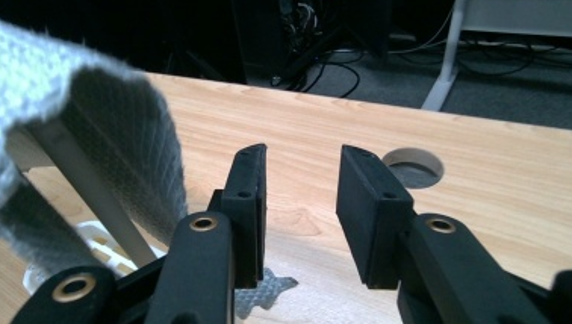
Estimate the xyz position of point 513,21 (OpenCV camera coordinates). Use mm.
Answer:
(833, -513, 1221)

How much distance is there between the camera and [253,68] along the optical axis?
5.208 ft

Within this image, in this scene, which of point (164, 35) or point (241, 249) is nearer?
point (241, 249)

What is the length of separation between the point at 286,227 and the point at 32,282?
183 millimetres

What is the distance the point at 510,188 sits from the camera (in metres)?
0.247

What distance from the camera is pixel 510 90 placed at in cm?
137.3

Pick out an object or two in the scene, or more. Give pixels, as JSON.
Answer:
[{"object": "cloth", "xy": [47, 109]}]

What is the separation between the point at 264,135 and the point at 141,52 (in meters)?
1.265

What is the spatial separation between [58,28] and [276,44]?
825mm

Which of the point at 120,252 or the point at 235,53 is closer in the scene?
the point at 120,252

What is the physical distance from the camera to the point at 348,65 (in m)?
1.731

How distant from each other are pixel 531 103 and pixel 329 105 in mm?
1304

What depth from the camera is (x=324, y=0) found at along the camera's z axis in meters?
1.774

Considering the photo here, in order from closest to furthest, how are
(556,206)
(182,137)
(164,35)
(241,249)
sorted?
(241,249) → (556,206) → (182,137) → (164,35)

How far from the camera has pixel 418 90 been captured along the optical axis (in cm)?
147.4

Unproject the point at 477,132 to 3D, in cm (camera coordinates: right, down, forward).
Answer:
(17.0, -2.6, 29.7)

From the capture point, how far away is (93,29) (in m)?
1.192

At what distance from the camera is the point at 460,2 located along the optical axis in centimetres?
122.5
